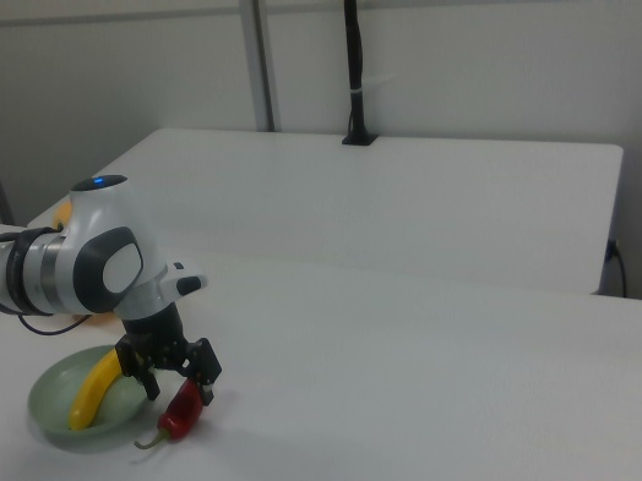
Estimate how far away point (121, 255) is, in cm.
85.0
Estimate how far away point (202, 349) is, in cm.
98.7
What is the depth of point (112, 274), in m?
0.84
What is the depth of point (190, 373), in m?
1.01
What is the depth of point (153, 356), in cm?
101.7
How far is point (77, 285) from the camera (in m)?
0.82
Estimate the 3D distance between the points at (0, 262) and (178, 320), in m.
0.24
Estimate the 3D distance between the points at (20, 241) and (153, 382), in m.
0.31
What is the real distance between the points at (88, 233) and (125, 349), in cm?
25.1
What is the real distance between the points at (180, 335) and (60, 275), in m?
0.22
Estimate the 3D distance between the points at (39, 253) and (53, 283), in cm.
4.0
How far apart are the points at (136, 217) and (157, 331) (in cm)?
15.8
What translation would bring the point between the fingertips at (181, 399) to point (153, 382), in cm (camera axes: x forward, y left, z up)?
1.2, 4.2, 2.3
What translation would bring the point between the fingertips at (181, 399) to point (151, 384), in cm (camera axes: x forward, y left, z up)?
0.7, 4.5, 2.0
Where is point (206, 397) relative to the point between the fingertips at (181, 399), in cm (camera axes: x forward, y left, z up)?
-3.5, -3.7, 0.8
